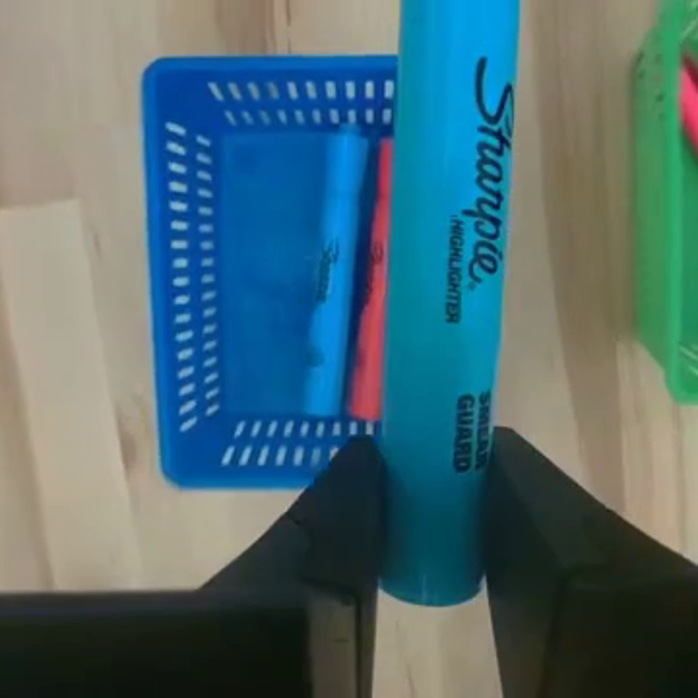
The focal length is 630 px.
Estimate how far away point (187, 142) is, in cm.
24.2
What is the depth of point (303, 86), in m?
0.23
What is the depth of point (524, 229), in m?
0.28
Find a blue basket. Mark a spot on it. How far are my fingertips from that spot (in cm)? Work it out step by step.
Where the fingertips would meet: pixel (419, 460), depth ~ 10.9 cm
Blue basket: pixel (241, 113), depth ~ 24.8 cm
Ahead = object depth - fingertip depth = 24.8 - 10.9 = 13.9 cm
Right of the fingertips ~ -5.7 cm
Down from the fingertips ~ -11.4 cm
Total distance = sqrt(ahead**2 + right**2 + down**2) = sqrt(13.9**2 + (-5.7)**2 + (-11.4)**2) = 18.9 cm
